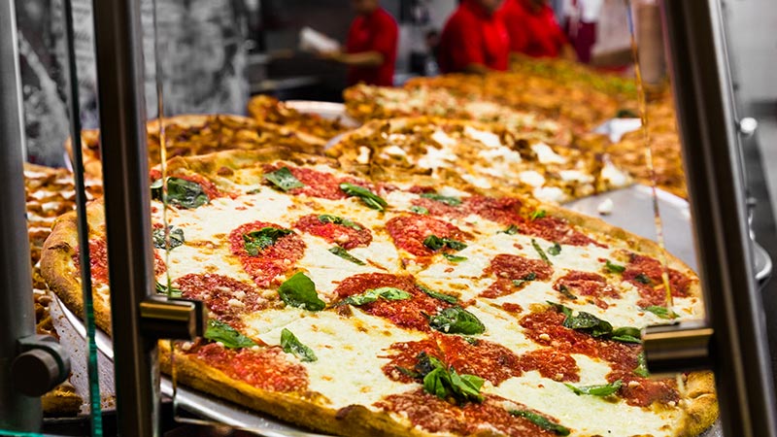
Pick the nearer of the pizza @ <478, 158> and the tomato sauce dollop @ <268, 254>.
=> the tomato sauce dollop
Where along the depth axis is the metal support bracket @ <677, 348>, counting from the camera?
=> 770 mm
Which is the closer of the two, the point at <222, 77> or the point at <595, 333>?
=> the point at <595, 333>
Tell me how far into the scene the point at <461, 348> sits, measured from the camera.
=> 973 mm
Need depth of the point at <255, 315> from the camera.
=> 978 mm
